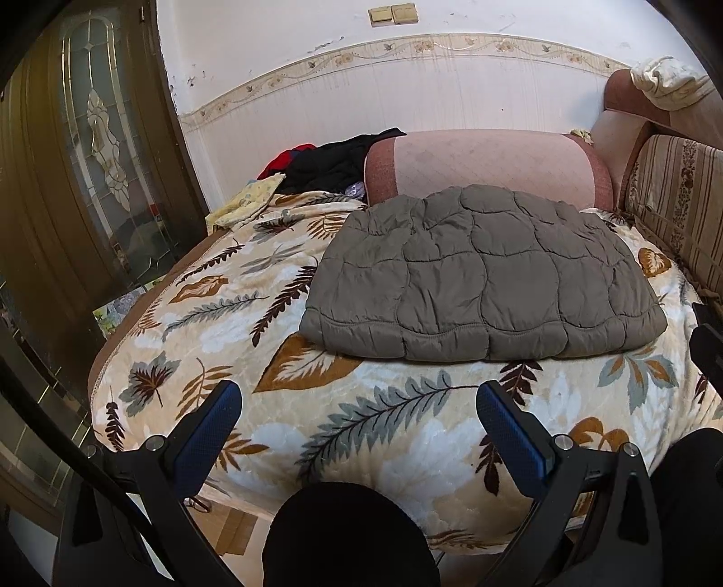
Q: Is the yellow cloth near (249,199) at a shallower depth than the grey quilted padded garment near (484,276)? Answer yes or no.
A: no
Q: How far from the camera would you say point (474,457) is in centimeters?
A: 22.6 cm
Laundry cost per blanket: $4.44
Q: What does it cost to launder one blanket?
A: $4.44
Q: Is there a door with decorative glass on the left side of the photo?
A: Yes, there is.
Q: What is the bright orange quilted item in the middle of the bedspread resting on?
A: The quilted item is grey, not bright orange, and it rests on a leaf-patterned cover.
Q: How much larger is the depth of point (224,175) than that of point (447,240) in centimeters?
A: 81.1 cm
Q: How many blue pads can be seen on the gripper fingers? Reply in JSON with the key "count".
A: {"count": 2}
